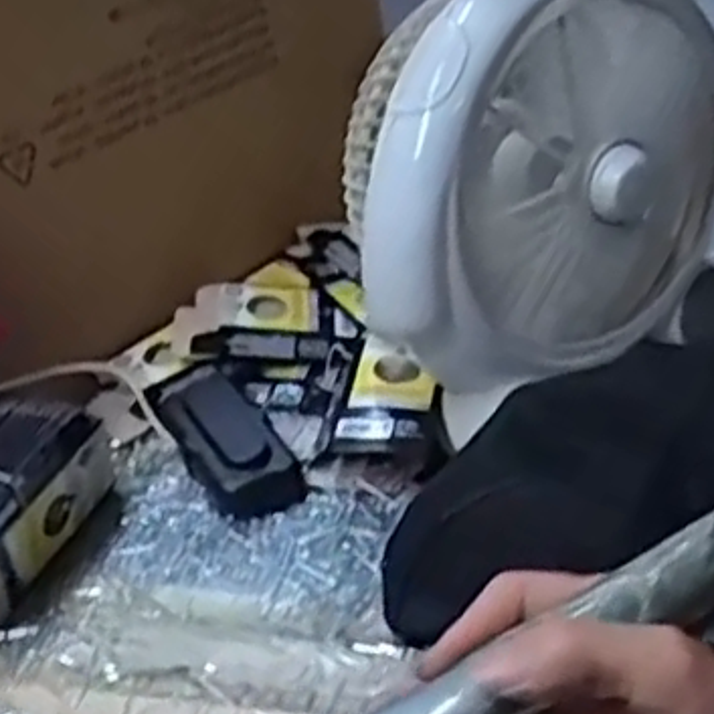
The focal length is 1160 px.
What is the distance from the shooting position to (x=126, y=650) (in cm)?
53.9

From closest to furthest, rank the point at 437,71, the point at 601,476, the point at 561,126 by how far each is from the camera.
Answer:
1. the point at 601,476
2. the point at 437,71
3. the point at 561,126

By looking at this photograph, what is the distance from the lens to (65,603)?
56.4 centimetres

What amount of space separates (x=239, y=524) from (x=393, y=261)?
0.517ft

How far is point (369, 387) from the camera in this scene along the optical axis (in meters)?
0.643

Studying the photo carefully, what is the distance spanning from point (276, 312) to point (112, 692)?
0.935 feet

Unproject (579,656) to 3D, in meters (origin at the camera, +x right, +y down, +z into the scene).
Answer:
(0.065, 0.087, 0.331)

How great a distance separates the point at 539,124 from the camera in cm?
68.3

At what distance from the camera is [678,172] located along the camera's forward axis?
0.595 metres

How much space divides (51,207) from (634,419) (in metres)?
0.393

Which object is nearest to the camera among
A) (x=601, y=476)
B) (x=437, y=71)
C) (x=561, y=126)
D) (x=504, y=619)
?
(x=504, y=619)

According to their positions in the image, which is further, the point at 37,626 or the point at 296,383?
the point at 296,383

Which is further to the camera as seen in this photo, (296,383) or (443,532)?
(296,383)

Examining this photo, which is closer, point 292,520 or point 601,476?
point 601,476

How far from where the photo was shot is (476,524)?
0.505 m

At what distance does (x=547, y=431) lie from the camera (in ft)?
1.708

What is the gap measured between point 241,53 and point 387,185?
0.207 m

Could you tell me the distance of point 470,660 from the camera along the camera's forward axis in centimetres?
35.0

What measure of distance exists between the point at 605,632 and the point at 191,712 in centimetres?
24.0

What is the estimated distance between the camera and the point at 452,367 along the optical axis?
0.608m

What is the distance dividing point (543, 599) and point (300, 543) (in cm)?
23.6

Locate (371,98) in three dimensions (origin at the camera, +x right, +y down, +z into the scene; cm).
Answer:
(0.7, -13.2, 61.0)

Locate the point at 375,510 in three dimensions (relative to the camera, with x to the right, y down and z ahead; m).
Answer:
(0.010, 0.082, 0.609)
